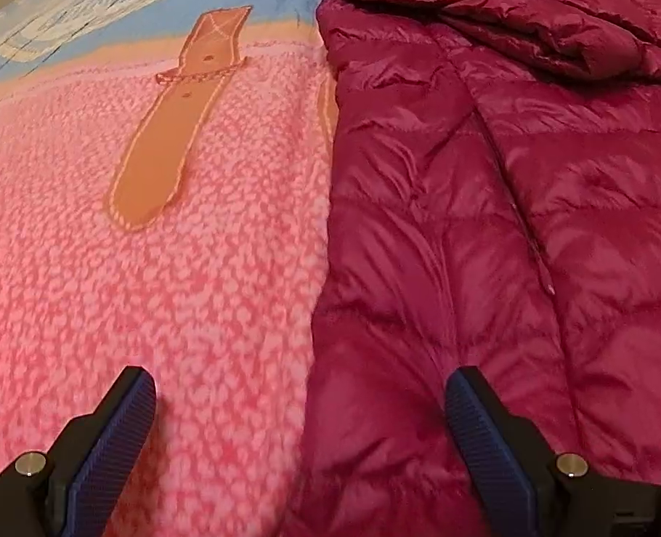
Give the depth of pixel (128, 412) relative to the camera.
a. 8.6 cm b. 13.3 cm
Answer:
a
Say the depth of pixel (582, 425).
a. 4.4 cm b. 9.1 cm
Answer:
b
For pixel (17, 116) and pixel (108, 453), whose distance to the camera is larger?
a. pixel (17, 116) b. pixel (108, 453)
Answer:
a
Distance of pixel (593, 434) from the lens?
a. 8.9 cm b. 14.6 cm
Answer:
a
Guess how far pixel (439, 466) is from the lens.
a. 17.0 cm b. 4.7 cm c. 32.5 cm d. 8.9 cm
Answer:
d
